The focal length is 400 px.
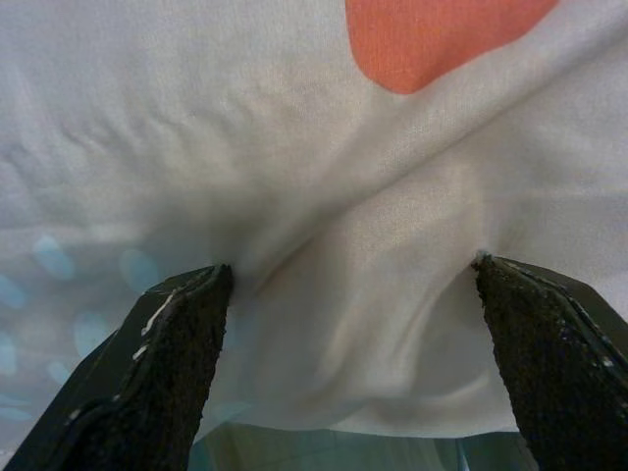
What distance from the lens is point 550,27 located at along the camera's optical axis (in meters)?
0.073

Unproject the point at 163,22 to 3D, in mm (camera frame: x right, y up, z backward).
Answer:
(-34, 44, -80)

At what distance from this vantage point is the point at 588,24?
0.072 meters

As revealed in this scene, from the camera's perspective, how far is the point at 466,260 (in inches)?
4.12

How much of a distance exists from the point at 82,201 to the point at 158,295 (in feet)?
0.138

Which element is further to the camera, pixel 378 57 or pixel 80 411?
pixel 378 57

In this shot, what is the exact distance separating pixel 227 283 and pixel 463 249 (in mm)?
63

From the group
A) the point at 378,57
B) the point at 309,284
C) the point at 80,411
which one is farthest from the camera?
the point at 309,284

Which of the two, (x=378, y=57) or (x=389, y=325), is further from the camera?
(x=389, y=325)

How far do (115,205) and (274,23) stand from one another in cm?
6.1

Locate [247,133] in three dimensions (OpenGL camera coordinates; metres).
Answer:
(-0.018, 0.023, -0.089)

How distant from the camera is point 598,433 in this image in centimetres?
6.2

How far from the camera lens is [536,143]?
8.8cm

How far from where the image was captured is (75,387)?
0.060 meters

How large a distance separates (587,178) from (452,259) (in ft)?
0.117

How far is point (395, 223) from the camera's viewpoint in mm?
98

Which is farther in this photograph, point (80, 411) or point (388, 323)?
point (388, 323)

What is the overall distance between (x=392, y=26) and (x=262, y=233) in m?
0.056

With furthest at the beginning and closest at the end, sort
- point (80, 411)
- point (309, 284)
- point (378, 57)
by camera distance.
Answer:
point (309, 284)
point (378, 57)
point (80, 411)

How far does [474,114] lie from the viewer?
3.23 inches

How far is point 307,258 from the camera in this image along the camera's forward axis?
10.7cm

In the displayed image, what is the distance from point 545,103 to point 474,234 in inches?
1.33

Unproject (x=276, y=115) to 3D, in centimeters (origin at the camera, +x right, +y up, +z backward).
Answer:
(-1.1, 2.7, -8.7)
